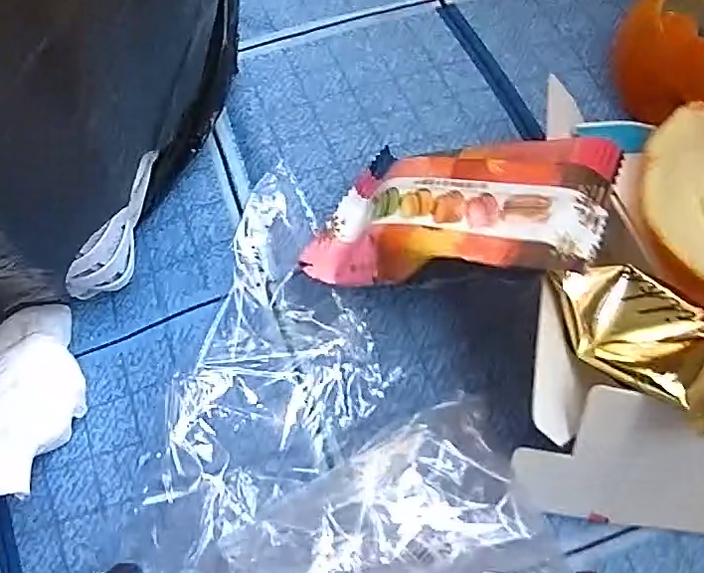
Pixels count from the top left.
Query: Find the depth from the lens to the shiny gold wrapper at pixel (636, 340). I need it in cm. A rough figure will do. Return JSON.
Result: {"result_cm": 18}
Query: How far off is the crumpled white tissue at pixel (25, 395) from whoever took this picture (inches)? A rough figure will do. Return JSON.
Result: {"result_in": 8}
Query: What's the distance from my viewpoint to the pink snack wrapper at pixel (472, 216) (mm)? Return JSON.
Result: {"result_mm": 191}
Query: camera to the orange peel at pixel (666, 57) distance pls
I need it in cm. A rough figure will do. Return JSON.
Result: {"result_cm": 24}
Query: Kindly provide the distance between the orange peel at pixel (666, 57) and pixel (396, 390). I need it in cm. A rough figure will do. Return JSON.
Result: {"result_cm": 15}
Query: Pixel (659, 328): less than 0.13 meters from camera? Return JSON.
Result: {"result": false}
